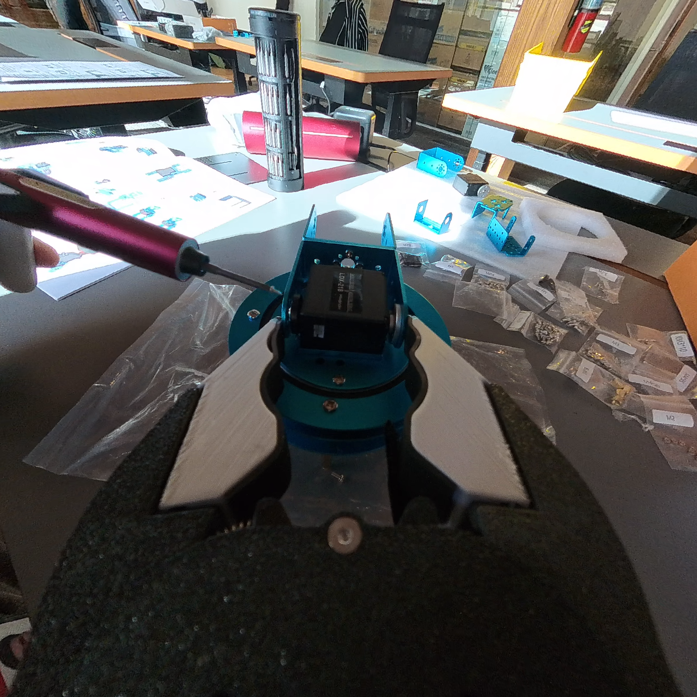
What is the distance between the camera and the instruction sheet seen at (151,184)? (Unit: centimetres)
40.4 cm or so.
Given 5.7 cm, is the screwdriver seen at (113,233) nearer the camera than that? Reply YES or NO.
NO
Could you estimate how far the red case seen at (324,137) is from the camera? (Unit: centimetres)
Around 50.4 cm.
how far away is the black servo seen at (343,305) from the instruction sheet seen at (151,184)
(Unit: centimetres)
43.3 cm or so.
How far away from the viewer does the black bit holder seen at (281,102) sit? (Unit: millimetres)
Estimated at 363 mm.
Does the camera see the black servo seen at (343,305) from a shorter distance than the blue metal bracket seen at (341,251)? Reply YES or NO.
YES
